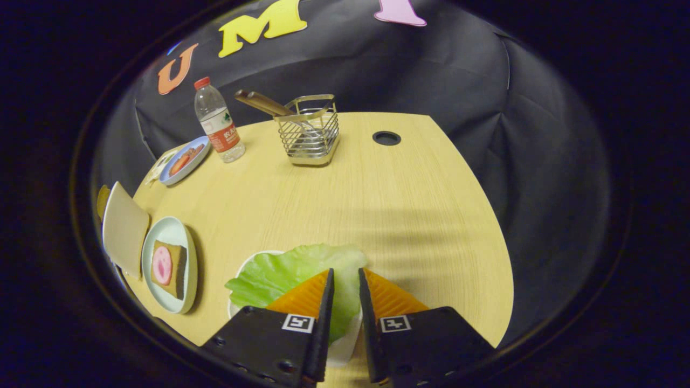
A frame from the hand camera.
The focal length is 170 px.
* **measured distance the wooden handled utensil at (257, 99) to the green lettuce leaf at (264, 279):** 22.1 centimetres
